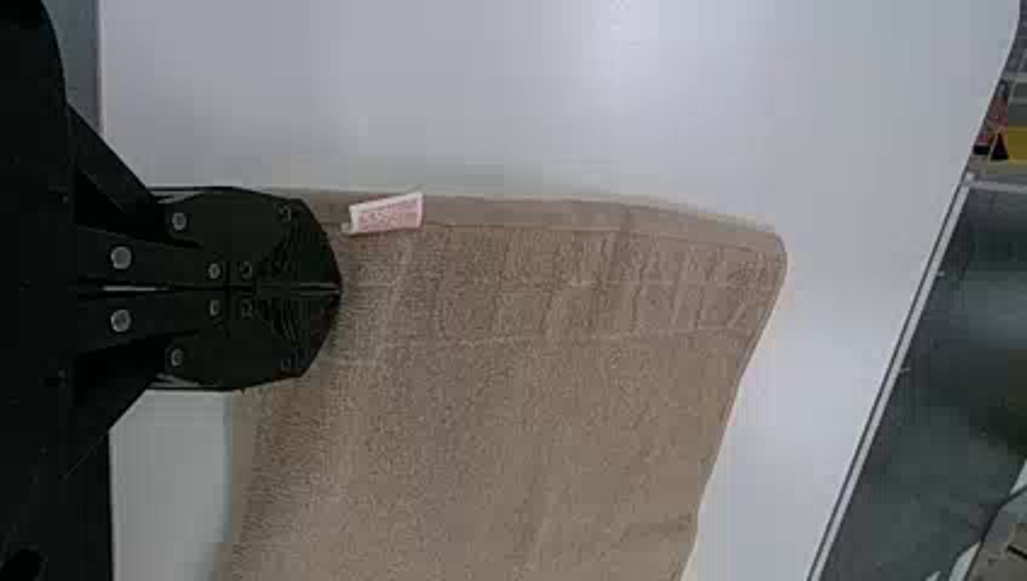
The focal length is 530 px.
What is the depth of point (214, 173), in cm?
17.2
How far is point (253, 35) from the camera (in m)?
0.165
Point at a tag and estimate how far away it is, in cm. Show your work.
Position in the image: (386, 214)
Edges: (348, 217), (423, 209)
Span in the image = √((423 - 348)² + (217 - 209)²) = 75 px
Actual span ≈ 2.8 cm
Depth = focal length × actual span / span in the image = 530 × 2.8 / 75 = 19.8 cm
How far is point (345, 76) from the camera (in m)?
0.183
